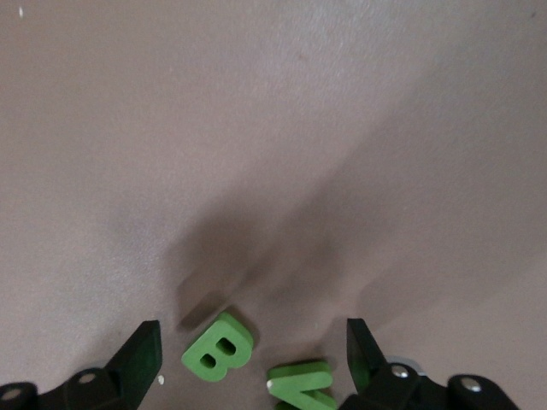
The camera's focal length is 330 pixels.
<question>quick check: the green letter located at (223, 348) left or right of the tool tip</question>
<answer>left</answer>
